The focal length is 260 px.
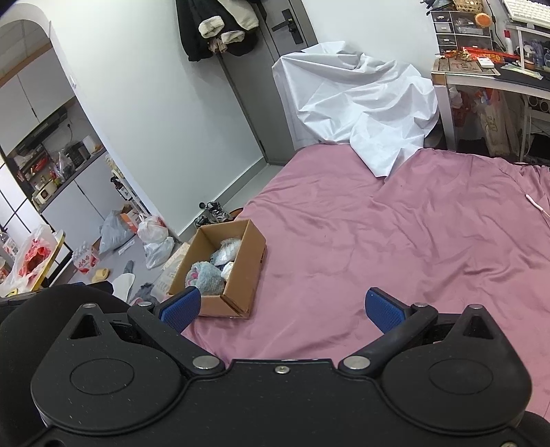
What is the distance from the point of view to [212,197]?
5.765 feet

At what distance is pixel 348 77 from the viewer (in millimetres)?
874

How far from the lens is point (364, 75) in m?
0.861

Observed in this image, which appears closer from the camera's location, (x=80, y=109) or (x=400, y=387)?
(x=400, y=387)

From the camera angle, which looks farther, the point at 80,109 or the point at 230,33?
the point at 80,109

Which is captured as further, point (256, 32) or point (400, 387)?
point (256, 32)

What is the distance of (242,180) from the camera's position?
189.8cm

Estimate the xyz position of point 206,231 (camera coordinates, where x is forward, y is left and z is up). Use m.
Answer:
(0.626, 0.189, -0.012)

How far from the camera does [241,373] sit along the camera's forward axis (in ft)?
0.175

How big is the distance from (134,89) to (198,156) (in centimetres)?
63.6

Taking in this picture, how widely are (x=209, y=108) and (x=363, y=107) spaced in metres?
1.127

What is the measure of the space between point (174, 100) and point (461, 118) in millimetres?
1532

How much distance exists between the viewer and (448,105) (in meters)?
0.589

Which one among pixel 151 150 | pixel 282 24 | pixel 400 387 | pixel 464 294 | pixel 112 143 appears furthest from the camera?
pixel 151 150

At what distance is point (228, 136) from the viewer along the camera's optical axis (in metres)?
1.737

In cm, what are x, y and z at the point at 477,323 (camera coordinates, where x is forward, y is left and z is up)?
(6.8, -7.0, -3.5)

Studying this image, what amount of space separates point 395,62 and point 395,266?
2.974 ft

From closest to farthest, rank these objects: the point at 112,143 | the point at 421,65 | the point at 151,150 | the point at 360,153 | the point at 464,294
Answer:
the point at 464,294 < the point at 360,153 < the point at 421,65 < the point at 112,143 < the point at 151,150

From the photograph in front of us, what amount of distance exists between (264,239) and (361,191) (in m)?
0.276

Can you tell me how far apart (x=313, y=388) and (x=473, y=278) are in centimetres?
44.7

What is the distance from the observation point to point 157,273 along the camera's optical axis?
4.877 ft

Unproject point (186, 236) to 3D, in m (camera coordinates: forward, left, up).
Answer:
(1.634, 0.634, -0.062)

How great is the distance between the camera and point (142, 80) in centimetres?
117.5
